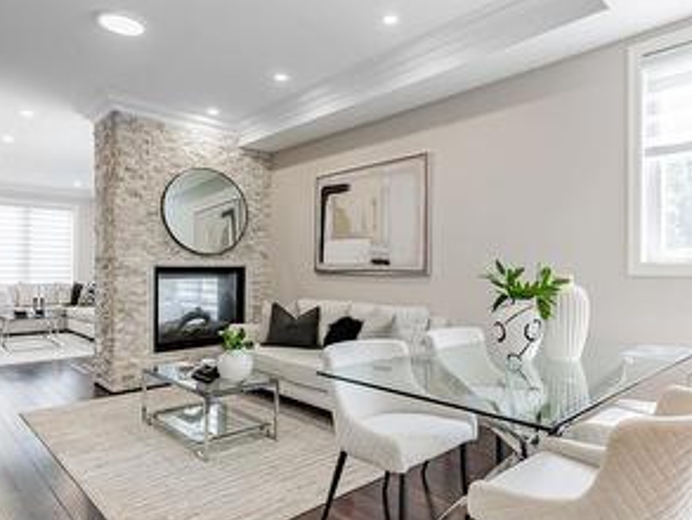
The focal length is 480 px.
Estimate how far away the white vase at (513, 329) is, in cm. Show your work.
Opposite edges: (517, 300), (517, 366)
Real size: about 29.1 cm
Apparent size = 366 - 300 = 66 px
Depth = focal length * real size / apparent size = 480 * 29.1 / 66 = 211.6 cm
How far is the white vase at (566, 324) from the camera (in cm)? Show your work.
Opposite edges: (573, 279), (559, 360)
Real size: about 37.9 cm
Apparent size = sqrt((573 - 559)^2 + (360 - 279)^2) = 82 px
Depth = focal length * real size / apparent size = 480 * 37.9 / 82 = 221.9 cm
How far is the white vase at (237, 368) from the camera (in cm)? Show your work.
Opposite edges: (216, 364), (254, 364)
Real size: about 25.3 cm
Apparent size = 254 - 216 = 38 px
Depth = focal length * real size / apparent size = 480 * 25.3 / 38 = 319.6 cm
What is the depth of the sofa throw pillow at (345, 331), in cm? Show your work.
Opposite edges: (325, 334), (362, 325)
Real size: about 32.1 cm
Apparent size = sqrt((362 - 325)^2 + (334 - 325)^2) = 38 px
Depth = focal length * real size / apparent size = 480 * 32.1 / 38 = 405.5 cm
